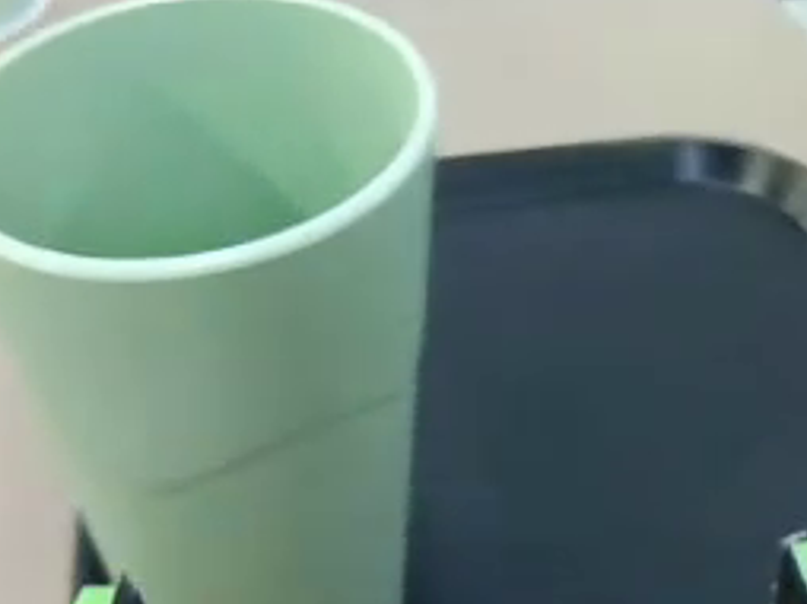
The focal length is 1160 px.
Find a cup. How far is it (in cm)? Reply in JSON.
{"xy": [185, 182], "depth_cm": 24.4}
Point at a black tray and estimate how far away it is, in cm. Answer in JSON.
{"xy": [678, 373], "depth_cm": 35.4}
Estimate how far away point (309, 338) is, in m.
0.176
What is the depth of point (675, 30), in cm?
52.6
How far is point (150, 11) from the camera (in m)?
0.223
